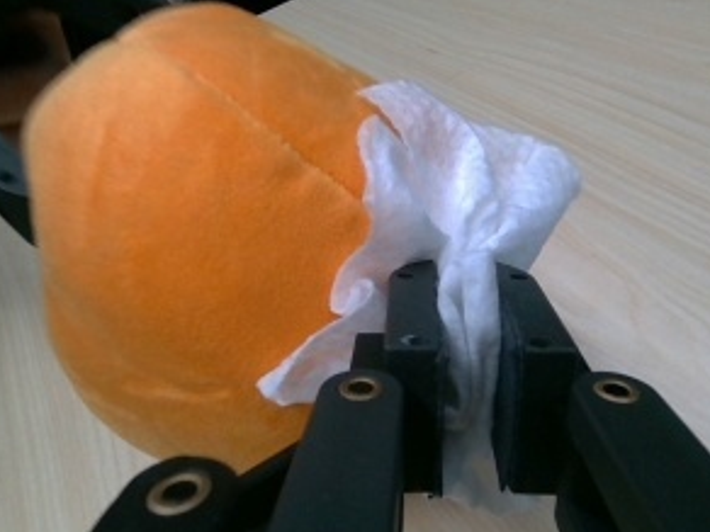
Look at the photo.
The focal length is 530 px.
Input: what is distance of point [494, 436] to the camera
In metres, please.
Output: Around 0.084 m.
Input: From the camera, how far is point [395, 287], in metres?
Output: 0.089 m, roughly.
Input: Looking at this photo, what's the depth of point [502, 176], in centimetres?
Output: Estimated at 11.3 cm.
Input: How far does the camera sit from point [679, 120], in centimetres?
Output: Depth: 26.3 cm.
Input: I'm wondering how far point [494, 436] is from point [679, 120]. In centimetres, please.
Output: Roughly 25.5 cm in a straight line.
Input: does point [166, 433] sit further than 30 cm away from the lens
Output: nope
